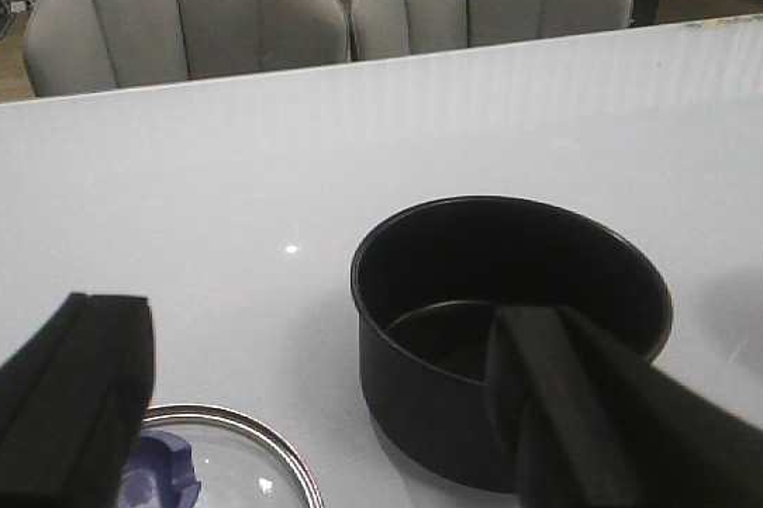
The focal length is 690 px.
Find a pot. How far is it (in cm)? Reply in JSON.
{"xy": [434, 401], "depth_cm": 34.2}
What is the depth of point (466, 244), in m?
0.47
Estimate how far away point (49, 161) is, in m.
0.71
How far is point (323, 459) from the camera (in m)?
0.39
